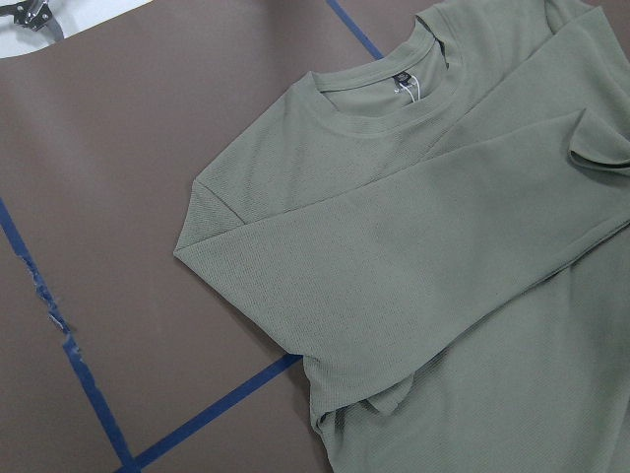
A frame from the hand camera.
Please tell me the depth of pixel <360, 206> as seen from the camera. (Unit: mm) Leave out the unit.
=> 432
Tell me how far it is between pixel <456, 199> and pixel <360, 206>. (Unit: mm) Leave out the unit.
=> 92
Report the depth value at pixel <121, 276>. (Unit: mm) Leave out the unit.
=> 395
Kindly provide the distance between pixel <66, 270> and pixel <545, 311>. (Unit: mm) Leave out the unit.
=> 420
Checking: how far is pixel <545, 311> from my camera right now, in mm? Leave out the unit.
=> 406
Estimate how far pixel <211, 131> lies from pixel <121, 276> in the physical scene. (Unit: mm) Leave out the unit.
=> 162
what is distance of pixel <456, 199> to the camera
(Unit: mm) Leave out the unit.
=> 437
